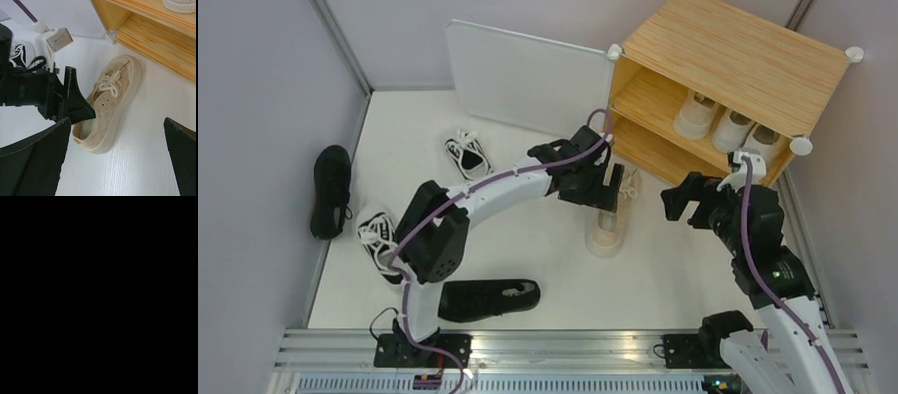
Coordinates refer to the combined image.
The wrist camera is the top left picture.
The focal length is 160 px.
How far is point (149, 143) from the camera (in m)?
0.345
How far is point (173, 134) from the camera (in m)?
0.121
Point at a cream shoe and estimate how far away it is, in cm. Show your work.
Pixel: (111, 102)
Edge pixels: (86, 150), (130, 55)
Size in pixels = √((130 - 86)² + (150 - 55)²) = 105 px
Actual size ≈ 22.9 cm
Depth = focal length × actual size / size in pixels = 160 × 22.9 / 105 = 34.9 cm
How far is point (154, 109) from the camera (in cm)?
36.4
